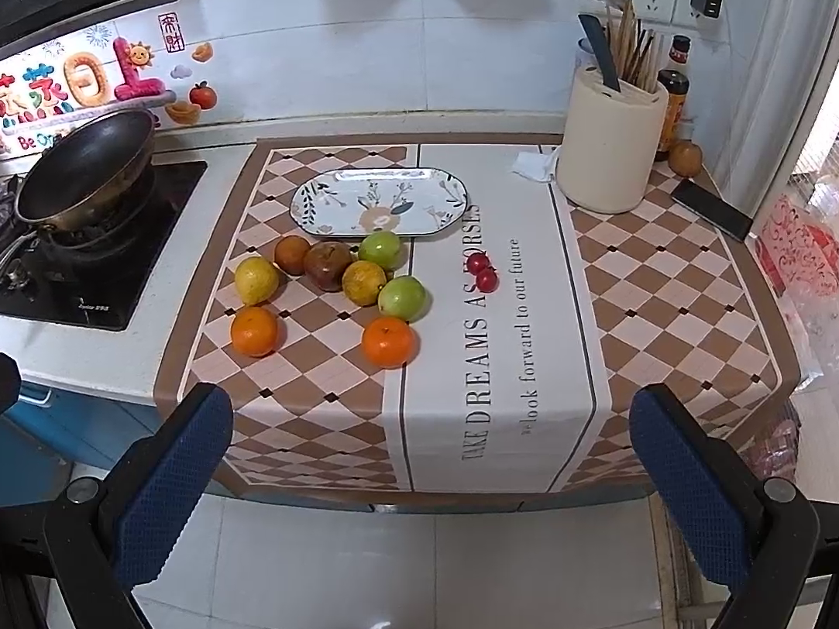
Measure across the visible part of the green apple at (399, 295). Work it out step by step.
Physical span ≈ 5.7 cm
Edge pixels: (380, 291), (426, 302)
Span in pixels = √((426 - 380)² + (302 - 291)²) = 47 px
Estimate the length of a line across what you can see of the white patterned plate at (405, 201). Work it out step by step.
Physical span ≈ 27.8 cm
Edge pixels: (291, 204), (466, 201)
Span in pixels = √((466 - 291)² + (204 - 201)²) = 175 px
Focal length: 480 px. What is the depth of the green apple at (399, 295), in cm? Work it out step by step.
Depth = focal length · physical span / span in pixels = 480 · 5.7 / 47 = 58.2 cm
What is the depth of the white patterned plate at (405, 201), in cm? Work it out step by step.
Depth = focal length · physical span / span in pixels = 480 · 27.8 / 175 = 76.3 cm
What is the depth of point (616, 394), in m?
0.525
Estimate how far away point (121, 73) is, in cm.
78.3
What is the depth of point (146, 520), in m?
0.065
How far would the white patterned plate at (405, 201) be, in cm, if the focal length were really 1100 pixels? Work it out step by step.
Depth = focal length · physical span / span in pixels = 1100 · 27.8 / 175 = 174.7 cm
